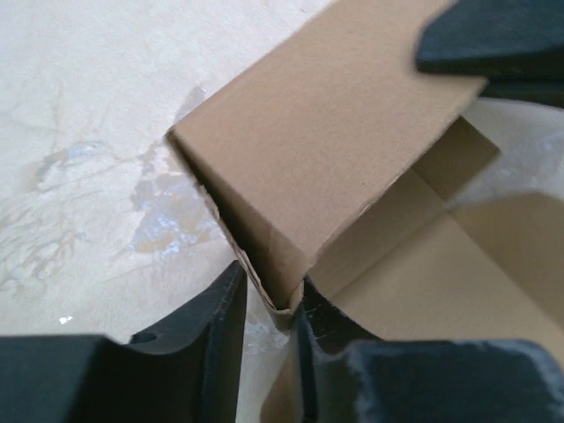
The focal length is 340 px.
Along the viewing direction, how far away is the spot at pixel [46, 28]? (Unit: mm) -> I'd say 257 millimeters.
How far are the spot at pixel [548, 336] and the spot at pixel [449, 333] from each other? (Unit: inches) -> Roughly 2 inches.
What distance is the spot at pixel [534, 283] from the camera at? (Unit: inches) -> I'd estimate 7 inches.
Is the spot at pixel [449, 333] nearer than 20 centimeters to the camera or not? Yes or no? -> yes
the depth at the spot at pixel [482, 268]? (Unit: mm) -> The spot at pixel [482, 268] sits about 179 millimeters away.
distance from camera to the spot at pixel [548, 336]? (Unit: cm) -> Roughly 17 centimeters.
